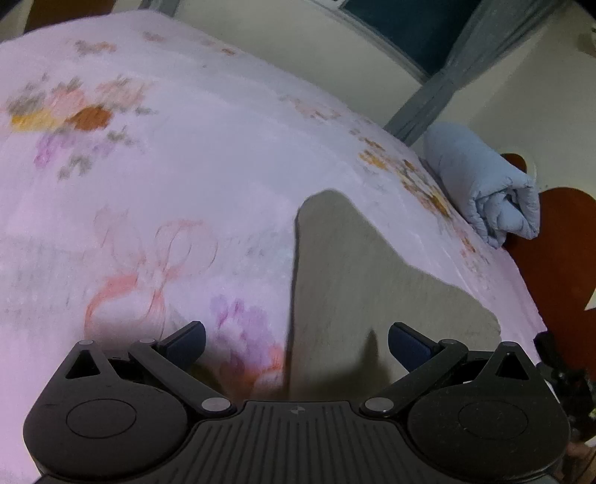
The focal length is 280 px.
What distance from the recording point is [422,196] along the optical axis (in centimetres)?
68.9

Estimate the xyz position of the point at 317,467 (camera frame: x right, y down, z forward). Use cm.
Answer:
(0.4, 4.0, 4.2)

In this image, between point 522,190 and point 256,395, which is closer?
point 256,395

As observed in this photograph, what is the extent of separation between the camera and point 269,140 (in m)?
0.381

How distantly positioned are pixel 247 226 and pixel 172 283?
0.308 ft

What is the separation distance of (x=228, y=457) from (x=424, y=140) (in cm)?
147.5

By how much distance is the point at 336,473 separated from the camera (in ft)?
0.133

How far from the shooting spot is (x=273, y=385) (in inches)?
6.15

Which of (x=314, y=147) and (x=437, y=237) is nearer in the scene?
(x=314, y=147)

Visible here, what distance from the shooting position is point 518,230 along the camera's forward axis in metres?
0.915

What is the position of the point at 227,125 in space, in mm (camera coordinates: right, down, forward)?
(-99, -186, 348)

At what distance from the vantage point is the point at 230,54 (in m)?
0.706

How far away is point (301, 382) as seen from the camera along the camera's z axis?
151 millimetres

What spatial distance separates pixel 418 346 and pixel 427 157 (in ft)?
4.383

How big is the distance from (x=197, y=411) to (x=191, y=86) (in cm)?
49.2

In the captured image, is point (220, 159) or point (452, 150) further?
point (452, 150)

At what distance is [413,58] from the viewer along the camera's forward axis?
4.407 ft

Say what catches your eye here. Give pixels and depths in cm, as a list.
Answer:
- pink floral bedsheet (167, 156): 24.4 cm
- rolled light-blue blanket (484, 185): 81.5 cm
